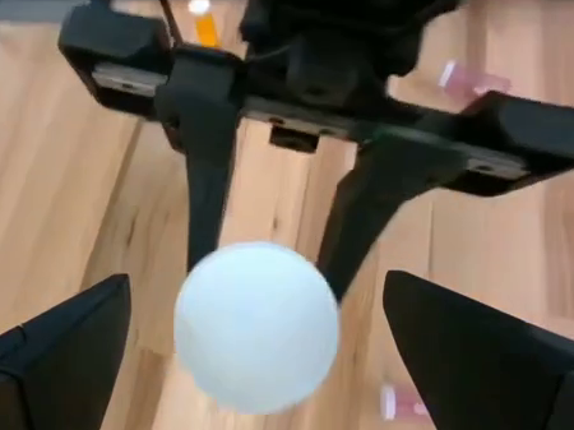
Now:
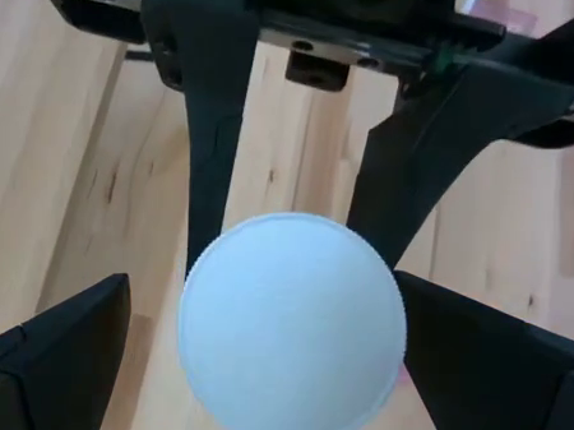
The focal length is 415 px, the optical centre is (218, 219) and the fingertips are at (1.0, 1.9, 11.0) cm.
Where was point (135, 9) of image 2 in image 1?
[151, 97]
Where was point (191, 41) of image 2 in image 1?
[190, 119]
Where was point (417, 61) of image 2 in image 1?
[365, 132]
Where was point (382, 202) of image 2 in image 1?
[336, 236]
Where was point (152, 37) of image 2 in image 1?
[163, 118]
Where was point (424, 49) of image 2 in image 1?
[370, 122]
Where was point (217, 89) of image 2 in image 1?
[209, 154]
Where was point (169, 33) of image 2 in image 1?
[174, 115]
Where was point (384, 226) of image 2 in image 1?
[338, 254]
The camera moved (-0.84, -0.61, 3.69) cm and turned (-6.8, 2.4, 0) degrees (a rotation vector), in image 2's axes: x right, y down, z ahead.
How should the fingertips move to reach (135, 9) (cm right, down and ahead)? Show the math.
In image 1: (151, 97)
Lens distortion: small
With the camera's turn undone = (151, 97) rotated by (6.8, -2.4, 0) degrees = (130, 40)
Shift in y = 40 - 9 = 31 px
Pixels from centre = 40 - 219 = -179 px
Depth = (focal length * move down - pixels from centre * move ahead) / shift = (415 * (-0.61) - (-179) * 3.69) / 31 = (-253.15 - (-660.51)) / 31 = 407.36 / 31 = 13.1 cm
Right of the camera = (x - centre x) * depth / focal length = (135 - 218) * 13.1 / 415 = -2.6 cm
Down from the camera = (y - centre y) * depth / focal length = (9 - 219) * 13.1 / 415 = -6.6 cm
Offset = (right, down, depth) - fingertips = (-2.6, -6.6, 13.1) - (1.0, 1.9, 11.0) = (-3.6, -8.5, 2.1) cm
Between the fingers? no
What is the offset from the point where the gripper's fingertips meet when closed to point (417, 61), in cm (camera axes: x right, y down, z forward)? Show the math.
In image 1: (365, 132)
Lens distortion: small
With the camera's turn undone = (365, 132) rotated by (6.8, -2.4, 0) degrees = (350, 81)
Shift in x = 350 - 417 = -67 px
Pixels from centre = 350 - 218 = 132 px
Depth = (focal length * move right - pixels from centre * move ahead) / shift = (415 * (-0.84) - 132 * 3.69) / (-67) = (-348.6 - 487.08) / (-67) = -835.68 / (-67) = 12.5 cm
Right of the camera = (x - centre x) * depth / focal length = (417 - 218) * 12.5 / 415 = 6.0 cm
Down from the camera = (y - centre y) * depth / focal length = (61 - 219) * 12.5 / 415 = -4.8 cm
Offset = (right, down, depth) - fingertips = (6.0, -4.8, 12.5) - (1.0, 1.9, 11.0) = (5.0, -6.7, 1.5) cm
Between the fingers? no
